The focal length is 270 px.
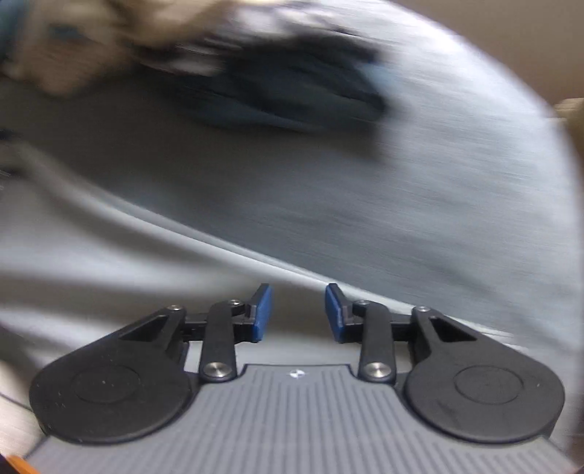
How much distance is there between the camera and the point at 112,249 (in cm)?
22.5

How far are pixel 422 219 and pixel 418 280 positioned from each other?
0.077m

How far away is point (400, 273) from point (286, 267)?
0.383 feet

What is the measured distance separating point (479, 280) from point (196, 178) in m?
0.349

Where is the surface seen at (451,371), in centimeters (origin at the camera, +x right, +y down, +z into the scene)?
(3.8, 3.2, 5.5)

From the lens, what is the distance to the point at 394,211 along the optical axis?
293mm

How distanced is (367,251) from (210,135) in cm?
22.3

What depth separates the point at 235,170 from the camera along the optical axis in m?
0.282

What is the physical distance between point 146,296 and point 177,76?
9.63 inches

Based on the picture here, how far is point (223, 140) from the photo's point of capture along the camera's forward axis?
294mm

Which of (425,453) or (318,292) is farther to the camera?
(318,292)

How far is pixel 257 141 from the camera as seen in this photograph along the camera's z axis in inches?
11.72

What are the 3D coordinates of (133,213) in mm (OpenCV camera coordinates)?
(-169, -31, 242)

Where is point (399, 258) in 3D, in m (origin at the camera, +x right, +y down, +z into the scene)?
(0.105, 0.016, 0.269)

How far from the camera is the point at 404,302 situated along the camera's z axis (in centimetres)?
25.1

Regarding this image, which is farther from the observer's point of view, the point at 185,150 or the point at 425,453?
the point at 185,150

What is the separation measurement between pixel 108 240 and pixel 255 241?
0.504ft

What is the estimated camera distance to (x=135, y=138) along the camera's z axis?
0.281 metres

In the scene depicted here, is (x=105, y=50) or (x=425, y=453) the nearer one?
(x=425, y=453)

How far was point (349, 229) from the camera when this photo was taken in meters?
0.274

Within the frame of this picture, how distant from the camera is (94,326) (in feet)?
0.639
